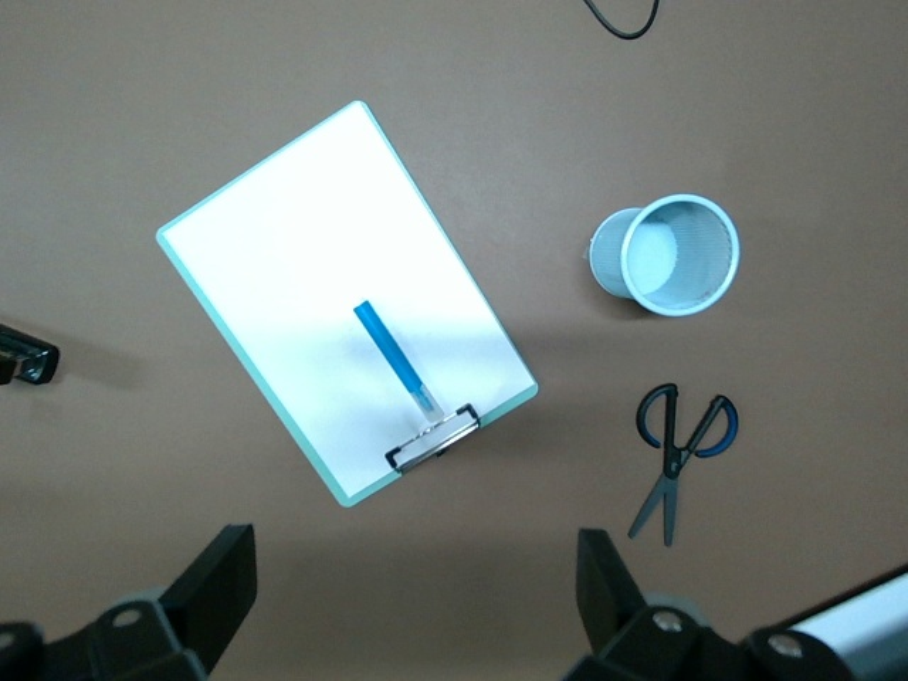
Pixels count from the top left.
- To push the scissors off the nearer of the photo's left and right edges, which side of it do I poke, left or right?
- Left
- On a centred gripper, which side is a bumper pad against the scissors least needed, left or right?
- Left
